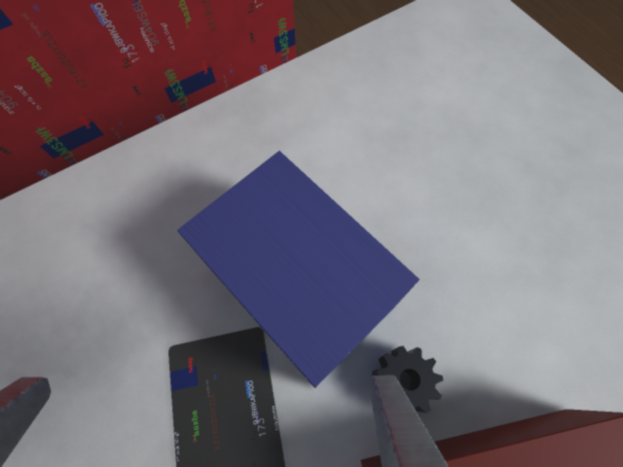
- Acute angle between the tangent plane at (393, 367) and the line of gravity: 90°
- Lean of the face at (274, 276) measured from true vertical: 90°
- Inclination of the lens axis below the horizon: 68°
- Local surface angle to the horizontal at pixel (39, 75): 90°
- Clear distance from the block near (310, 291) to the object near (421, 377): 13 mm
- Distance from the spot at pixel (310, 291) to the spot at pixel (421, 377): 74 mm
